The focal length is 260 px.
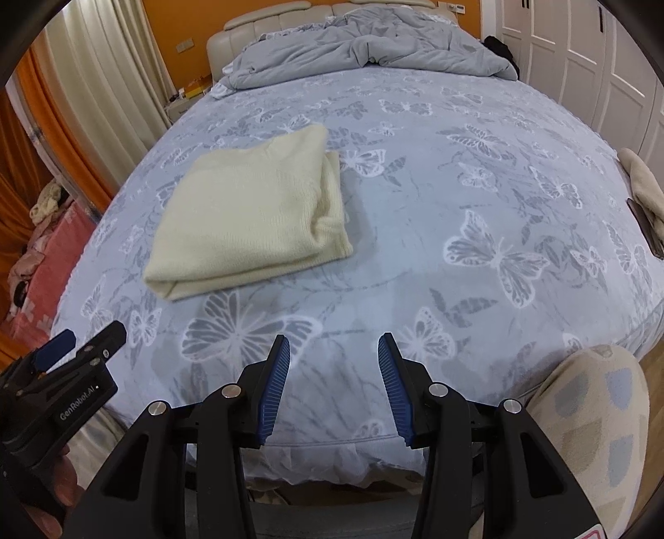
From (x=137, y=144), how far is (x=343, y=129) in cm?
160.6

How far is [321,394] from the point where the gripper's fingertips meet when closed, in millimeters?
101

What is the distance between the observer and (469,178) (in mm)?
325

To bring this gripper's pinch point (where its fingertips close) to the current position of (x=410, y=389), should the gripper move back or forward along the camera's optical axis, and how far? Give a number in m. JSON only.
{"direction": "back", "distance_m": 0.051}

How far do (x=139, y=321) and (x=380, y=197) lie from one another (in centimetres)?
36.8

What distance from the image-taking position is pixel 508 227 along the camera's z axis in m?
0.268

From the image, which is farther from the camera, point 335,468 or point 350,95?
point 350,95

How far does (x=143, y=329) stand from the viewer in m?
0.265

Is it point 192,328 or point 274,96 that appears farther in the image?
point 274,96

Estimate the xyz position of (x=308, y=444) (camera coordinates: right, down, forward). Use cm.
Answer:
(-2.1, 14.5, 19.0)

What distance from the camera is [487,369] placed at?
0.628ft

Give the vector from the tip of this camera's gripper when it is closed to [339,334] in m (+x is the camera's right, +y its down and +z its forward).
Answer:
(0.004, 0.015, 0.104)

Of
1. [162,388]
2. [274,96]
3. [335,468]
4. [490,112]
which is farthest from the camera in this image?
[274,96]

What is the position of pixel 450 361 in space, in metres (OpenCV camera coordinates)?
(0.103, 0.073, 0.202)

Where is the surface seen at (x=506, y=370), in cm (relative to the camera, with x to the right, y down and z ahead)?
(15.9, 8.4, 18.6)

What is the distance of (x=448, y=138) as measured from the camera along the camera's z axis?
0.395 meters

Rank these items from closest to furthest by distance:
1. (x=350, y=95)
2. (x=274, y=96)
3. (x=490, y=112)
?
(x=490, y=112) < (x=350, y=95) < (x=274, y=96)

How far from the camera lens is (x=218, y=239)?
237mm

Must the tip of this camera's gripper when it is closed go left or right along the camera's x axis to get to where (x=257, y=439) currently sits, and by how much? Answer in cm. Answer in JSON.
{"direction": "left", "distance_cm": 2.4}

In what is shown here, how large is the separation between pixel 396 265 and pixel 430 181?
0.159 metres

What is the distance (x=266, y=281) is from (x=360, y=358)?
0.431 feet

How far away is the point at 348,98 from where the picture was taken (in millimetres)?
570

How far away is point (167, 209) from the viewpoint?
0.903 feet

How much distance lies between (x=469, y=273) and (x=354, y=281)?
12.4 centimetres

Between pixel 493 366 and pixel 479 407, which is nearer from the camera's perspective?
pixel 479 407

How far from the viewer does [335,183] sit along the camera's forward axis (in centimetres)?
27.6
